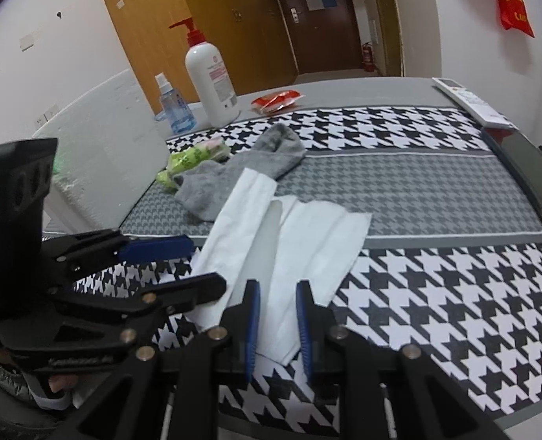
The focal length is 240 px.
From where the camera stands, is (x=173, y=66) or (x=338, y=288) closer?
(x=338, y=288)

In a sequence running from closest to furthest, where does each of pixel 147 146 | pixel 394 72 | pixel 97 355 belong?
pixel 97 355 < pixel 147 146 < pixel 394 72

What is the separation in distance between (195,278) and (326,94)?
366 mm

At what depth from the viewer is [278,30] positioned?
243.1 centimetres

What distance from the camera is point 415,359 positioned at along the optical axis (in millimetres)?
59

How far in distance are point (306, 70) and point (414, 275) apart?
3.928 m

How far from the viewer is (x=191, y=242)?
0.183 meters

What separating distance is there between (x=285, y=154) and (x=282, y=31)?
137.50 inches

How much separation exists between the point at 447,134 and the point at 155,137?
38.2cm

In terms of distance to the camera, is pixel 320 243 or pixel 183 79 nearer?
pixel 320 243

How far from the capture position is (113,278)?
0.658 ft

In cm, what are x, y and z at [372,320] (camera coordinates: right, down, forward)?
(5.6, 5.6, 11.7)

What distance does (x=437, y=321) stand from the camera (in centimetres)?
10.3

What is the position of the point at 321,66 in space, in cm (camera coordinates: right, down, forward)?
(76.4, -237.3, 311.4)

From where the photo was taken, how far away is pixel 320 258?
152 mm

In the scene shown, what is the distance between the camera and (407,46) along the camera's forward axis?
46.84 inches

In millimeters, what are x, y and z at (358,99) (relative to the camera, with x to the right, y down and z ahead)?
(134, -186, 321)

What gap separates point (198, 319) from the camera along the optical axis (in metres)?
0.147

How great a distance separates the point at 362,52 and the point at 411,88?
338.7cm

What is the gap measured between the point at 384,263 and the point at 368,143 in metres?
0.146

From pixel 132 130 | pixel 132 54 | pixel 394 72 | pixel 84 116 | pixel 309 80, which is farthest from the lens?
pixel 309 80

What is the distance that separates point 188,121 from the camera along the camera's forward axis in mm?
421
